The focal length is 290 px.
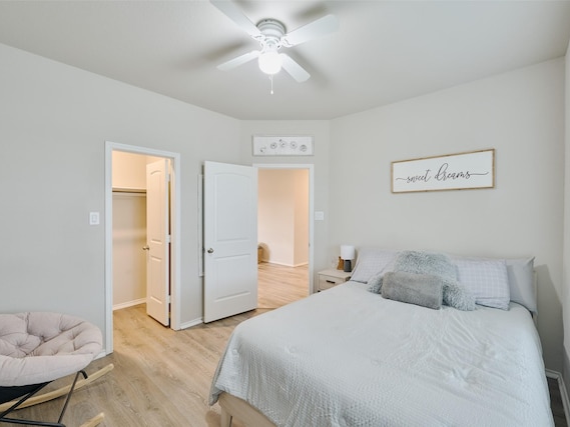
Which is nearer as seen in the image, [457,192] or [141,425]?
[141,425]

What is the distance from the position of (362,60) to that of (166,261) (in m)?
2.89

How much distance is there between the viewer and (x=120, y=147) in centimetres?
286

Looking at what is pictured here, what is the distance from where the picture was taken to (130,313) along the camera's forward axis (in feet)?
12.4

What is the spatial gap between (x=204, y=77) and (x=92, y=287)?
2201mm

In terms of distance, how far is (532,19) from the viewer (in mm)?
1769

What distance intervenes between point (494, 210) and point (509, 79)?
1166 mm

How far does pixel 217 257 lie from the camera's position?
139 inches

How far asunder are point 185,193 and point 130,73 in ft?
4.23

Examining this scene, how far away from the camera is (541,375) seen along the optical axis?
4.20 ft

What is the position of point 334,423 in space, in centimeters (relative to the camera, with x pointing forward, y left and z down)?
(116, -20, 86)

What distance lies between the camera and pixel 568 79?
2.01 meters

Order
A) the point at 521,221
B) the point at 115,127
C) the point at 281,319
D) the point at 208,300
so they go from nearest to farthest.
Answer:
the point at 281,319
the point at 521,221
the point at 115,127
the point at 208,300

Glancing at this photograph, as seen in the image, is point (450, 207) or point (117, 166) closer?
point (450, 207)

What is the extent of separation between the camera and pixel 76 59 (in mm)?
2458

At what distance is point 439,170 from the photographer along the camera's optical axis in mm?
2850

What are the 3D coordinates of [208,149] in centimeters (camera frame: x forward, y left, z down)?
(361, 94, -80)

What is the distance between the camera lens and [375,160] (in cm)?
338

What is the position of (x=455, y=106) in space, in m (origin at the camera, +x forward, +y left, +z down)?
(2.75, -1.69, -1.06)

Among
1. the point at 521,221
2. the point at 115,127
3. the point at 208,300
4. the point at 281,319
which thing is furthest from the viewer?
the point at 208,300

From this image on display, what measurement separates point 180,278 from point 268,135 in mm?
2120

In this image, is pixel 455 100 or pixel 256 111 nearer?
pixel 455 100

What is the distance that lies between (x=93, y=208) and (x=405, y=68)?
3.06 meters
